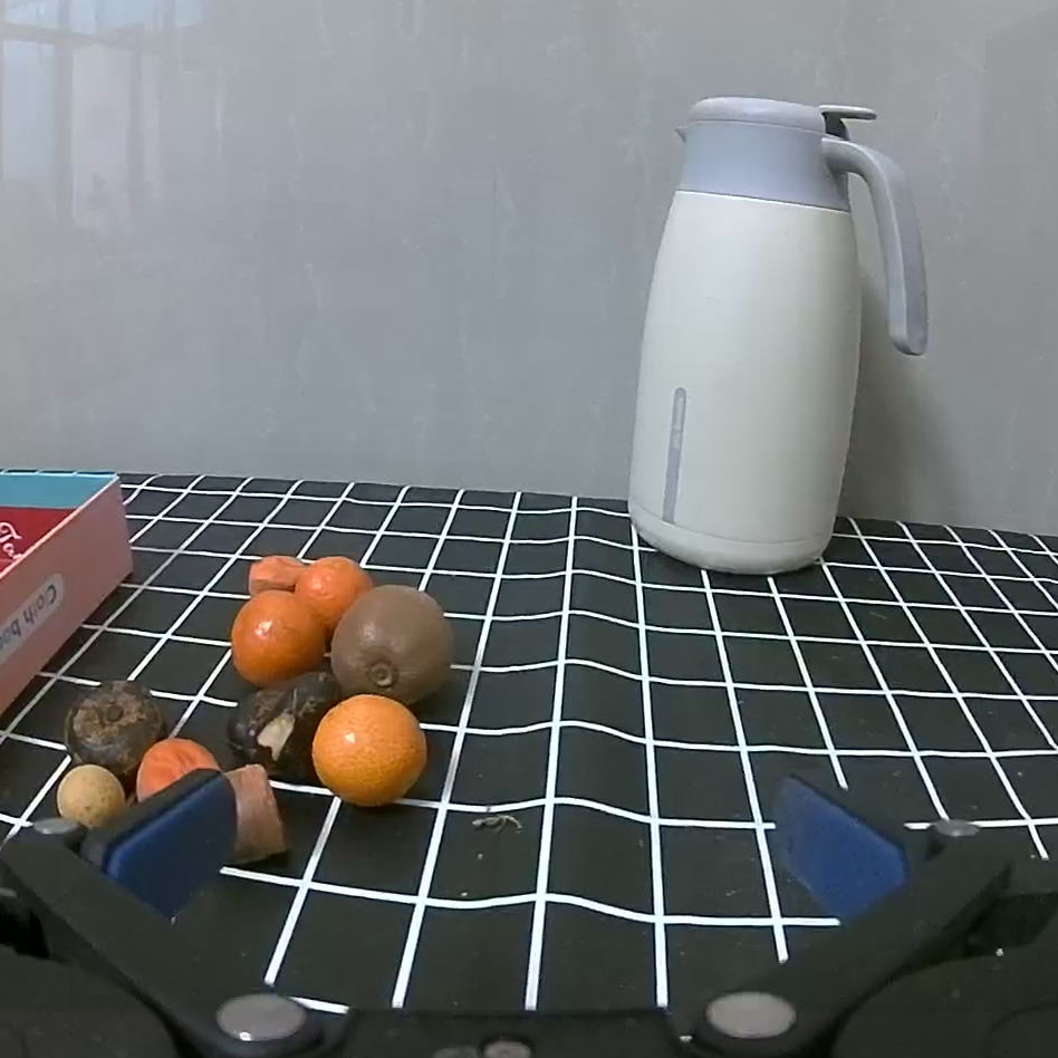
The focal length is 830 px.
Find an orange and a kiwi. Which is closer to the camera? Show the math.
Orange: pixel (369, 753), depth ≈ 27.7 cm
Kiwi: pixel (394, 637), depth ≈ 33.1 cm
Compare the depths: 27.7 < 33.1
Closer: orange
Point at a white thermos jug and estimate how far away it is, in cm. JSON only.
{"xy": [753, 316], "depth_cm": 41.1}
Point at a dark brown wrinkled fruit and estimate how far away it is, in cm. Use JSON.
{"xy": [277, 719], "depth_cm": 29.2}
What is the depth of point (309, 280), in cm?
56.7
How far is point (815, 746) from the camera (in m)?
0.33
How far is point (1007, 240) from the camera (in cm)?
48.0
